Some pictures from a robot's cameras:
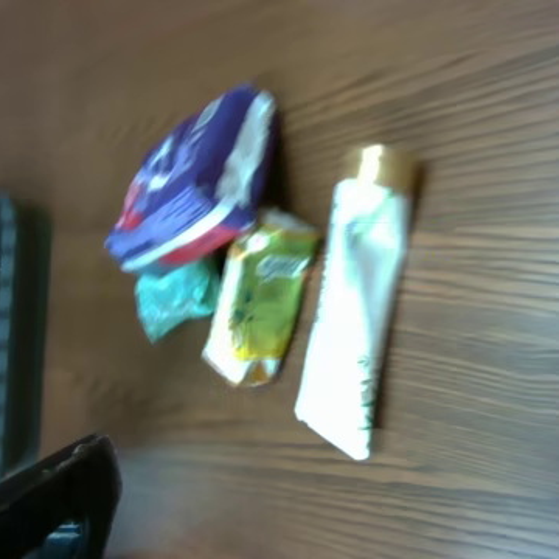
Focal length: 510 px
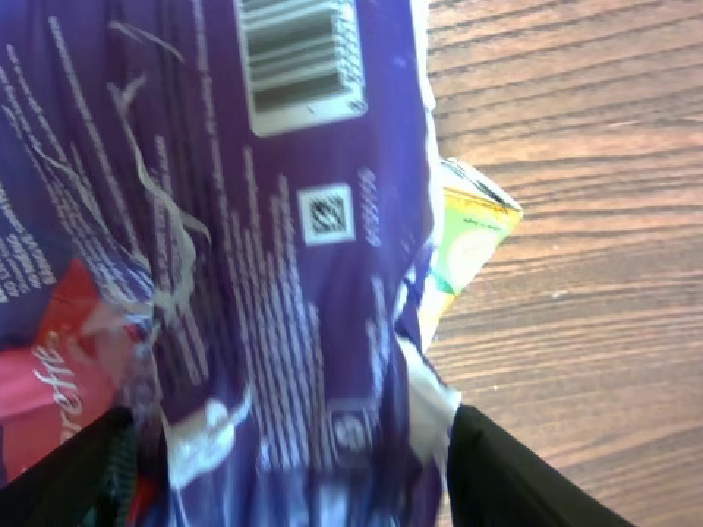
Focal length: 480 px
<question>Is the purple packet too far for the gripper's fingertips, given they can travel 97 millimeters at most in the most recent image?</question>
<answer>No</answer>
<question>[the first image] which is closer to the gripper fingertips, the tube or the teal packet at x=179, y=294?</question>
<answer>The tube</answer>
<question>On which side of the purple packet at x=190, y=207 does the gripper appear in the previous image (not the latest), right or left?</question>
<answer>Right</answer>
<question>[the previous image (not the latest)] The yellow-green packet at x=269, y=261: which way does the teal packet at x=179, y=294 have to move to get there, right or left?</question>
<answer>Right</answer>
